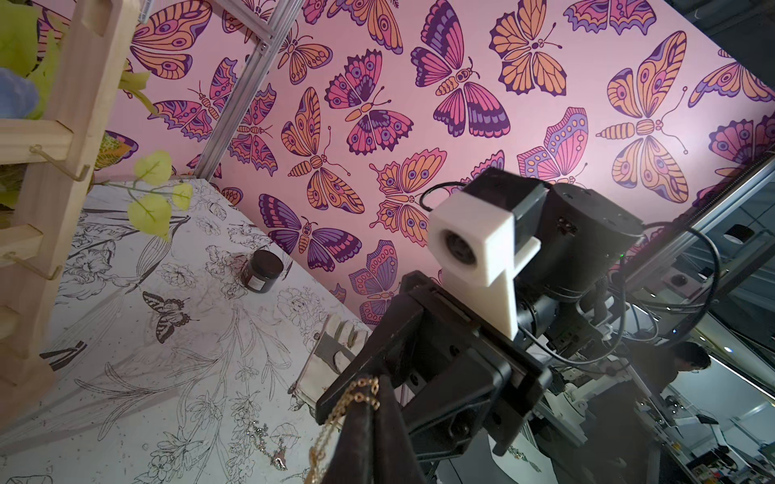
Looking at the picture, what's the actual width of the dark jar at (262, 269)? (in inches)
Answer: It's about 2.6 in across.
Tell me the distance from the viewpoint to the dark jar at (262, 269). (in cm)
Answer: Approximately 56.4 cm.
